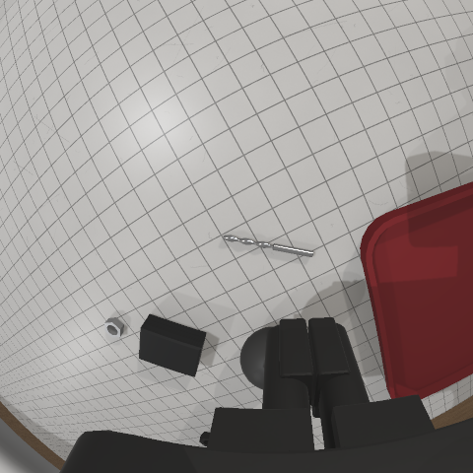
Q1. For alignment with the nut @ (111,329), would you move the gripper left or right? Return JSON.
A1. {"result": "left"}

Q2. Given the gripper's current pointing direction, how far ahead of the fingertips is the block, in m? Roughly is fine. Return JSON.
A2. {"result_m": 0.04}

Q3. To center the block on the gripper's axis, what sideways and vertical motion is required, in m? Roughly is fine. Return JSON. Positive means right and down.
A3. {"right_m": -0.08, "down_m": 0.04}

Q4. how far forward along the gripper's pointing direction is the drill bit relative to the finger tips
Give it in m. Roughly is fine. Return JSON.
A4. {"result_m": 0.06}

Q5. does pixel (442,11) fall within 0.4 meters of gripper tips
Return JSON.
A5. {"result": true}

Q6. I need to point straight at pixel (22,66). How much left/right, how much up/down, in m? Roughly is fine. Return JSON. Count right and down as positive.
A6. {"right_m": -0.19, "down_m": -0.15}

